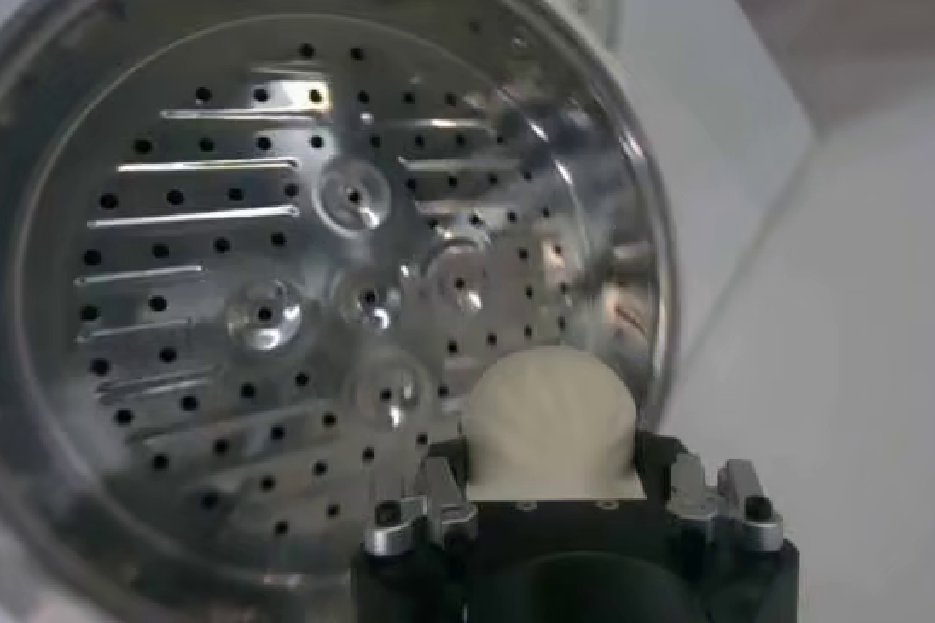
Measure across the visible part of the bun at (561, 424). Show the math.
Actual span: about 7.1 cm
Opposite edges: (463, 424), (635, 424)
Span in pixels = 635 - 463 = 172 px
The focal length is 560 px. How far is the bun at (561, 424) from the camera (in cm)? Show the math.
Depth = focal length * actual span / span in pixels = 560 * 7.1 / 172 = 23.1 cm
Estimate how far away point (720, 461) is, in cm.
50.1
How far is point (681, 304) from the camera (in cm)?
30.8
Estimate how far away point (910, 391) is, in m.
0.426
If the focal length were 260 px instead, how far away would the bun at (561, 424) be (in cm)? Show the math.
Depth = focal length * actual span / span in pixels = 260 * 7.1 / 172 = 10.7 cm
